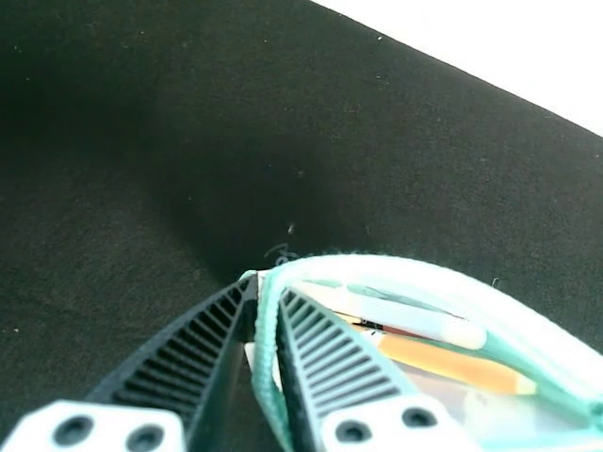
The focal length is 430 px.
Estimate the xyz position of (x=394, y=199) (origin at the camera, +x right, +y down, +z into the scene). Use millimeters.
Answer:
(63, -13, 263)

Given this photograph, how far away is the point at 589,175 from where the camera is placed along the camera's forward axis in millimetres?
291

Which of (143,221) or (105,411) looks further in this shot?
(143,221)

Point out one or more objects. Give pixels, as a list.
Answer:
- pouch [471,282]
- orange pencil [453,363]
- white pen [404,315]

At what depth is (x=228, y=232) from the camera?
244mm

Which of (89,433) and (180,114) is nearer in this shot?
(89,433)

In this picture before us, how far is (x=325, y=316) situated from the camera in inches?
4.35

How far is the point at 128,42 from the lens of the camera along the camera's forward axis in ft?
0.766

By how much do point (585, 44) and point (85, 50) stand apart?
0.314 metres

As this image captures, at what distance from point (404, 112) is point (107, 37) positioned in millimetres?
175

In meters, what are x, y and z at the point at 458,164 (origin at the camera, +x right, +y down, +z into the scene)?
(0.106, -0.035, 0.273)

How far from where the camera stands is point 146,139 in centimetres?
23.5

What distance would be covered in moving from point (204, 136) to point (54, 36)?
92 mm

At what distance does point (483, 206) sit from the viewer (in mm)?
275

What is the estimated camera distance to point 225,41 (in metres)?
0.247

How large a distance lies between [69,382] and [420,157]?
23.4 cm

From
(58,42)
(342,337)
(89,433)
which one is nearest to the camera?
(89,433)

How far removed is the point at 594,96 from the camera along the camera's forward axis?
0.288 m
